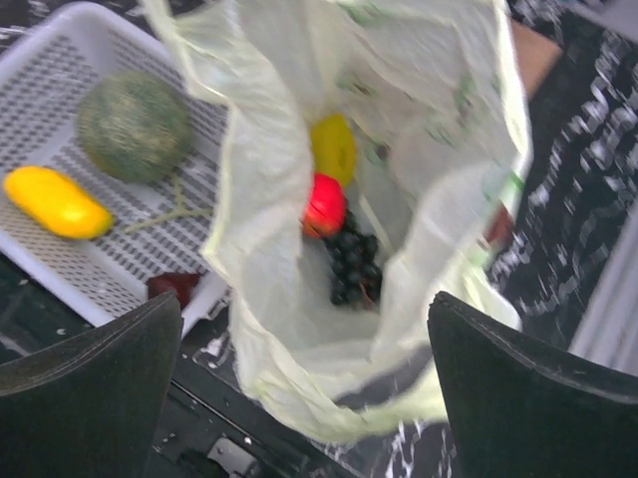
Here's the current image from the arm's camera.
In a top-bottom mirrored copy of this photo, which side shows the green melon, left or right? left
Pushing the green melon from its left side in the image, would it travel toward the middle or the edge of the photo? the middle
